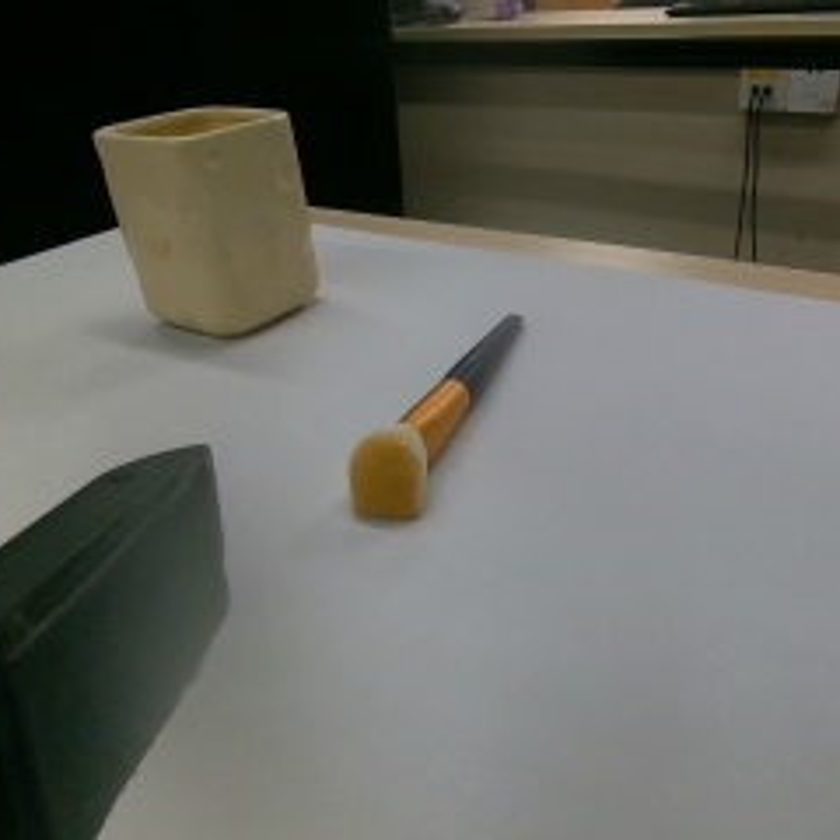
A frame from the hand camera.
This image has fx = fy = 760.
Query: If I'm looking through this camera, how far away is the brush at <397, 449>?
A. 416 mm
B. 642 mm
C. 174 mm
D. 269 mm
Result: D. 269 mm
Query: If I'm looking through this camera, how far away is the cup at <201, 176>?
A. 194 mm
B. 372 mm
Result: B. 372 mm
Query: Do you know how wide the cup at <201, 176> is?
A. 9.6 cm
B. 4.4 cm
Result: A. 9.6 cm
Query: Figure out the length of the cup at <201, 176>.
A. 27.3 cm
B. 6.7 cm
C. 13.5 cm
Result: C. 13.5 cm
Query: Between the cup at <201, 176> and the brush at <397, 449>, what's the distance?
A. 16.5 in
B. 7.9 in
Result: B. 7.9 in
